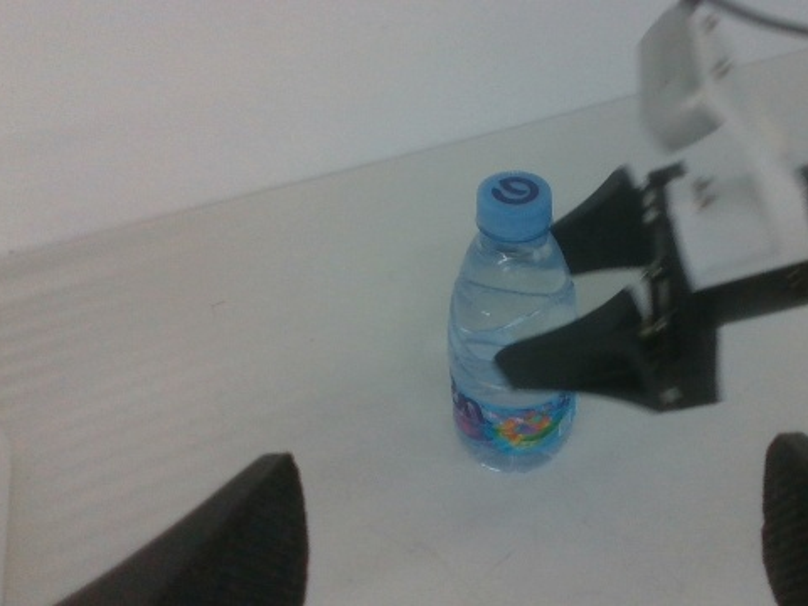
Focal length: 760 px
Projected onto the approach axis, the distance from the fingertips to the bottle seen at (510, 320) comes to 8.6 inches.
Relative to the jaws, the side-to-side position of the bottle seen at (510, 320) is 0.3 inches to the left.
